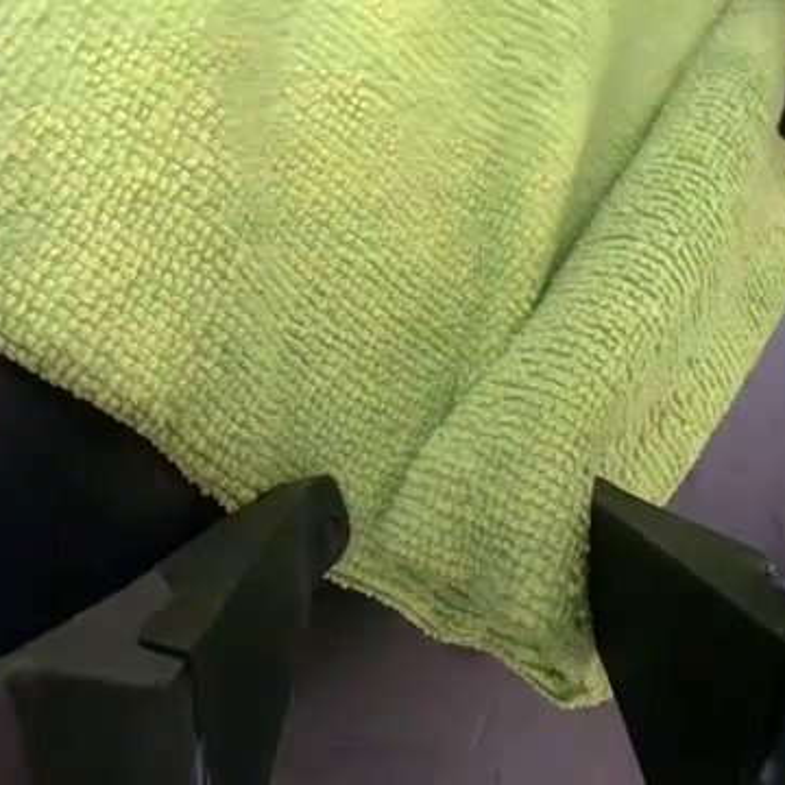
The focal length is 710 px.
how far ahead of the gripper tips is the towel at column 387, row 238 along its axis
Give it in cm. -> 0.8 cm forward.
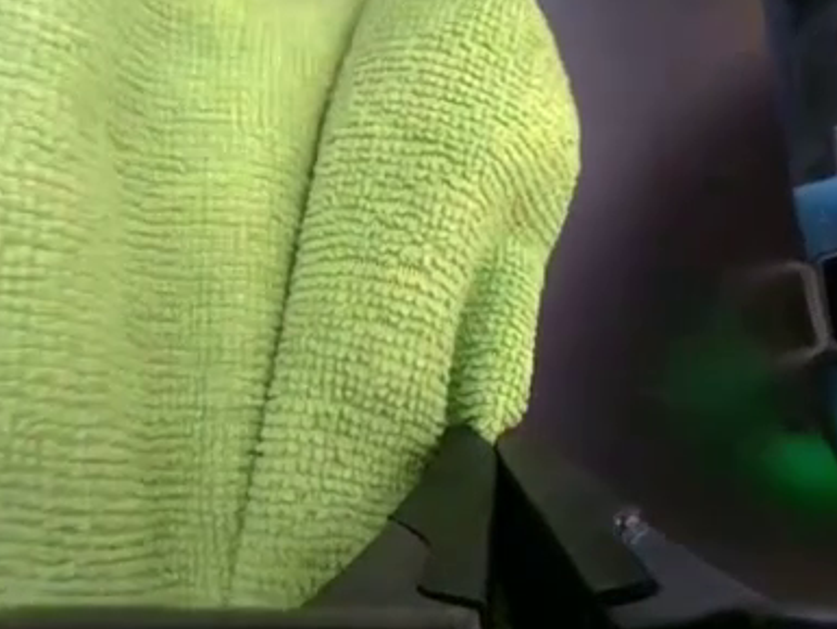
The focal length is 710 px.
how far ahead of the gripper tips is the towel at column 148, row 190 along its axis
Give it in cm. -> 0.5 cm forward.
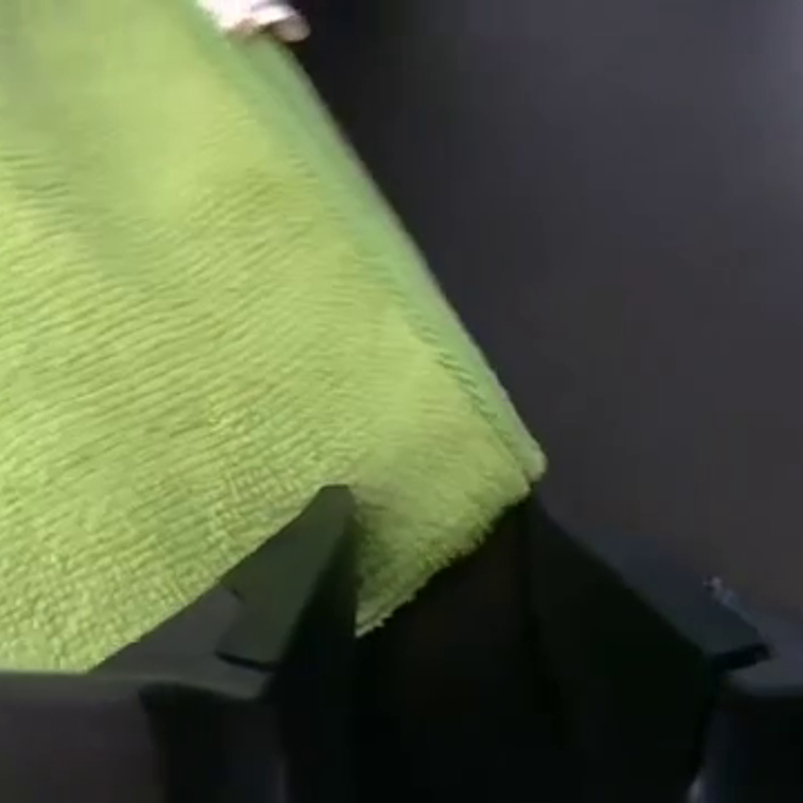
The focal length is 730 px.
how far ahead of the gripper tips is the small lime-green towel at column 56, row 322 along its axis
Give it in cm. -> 2.1 cm forward.
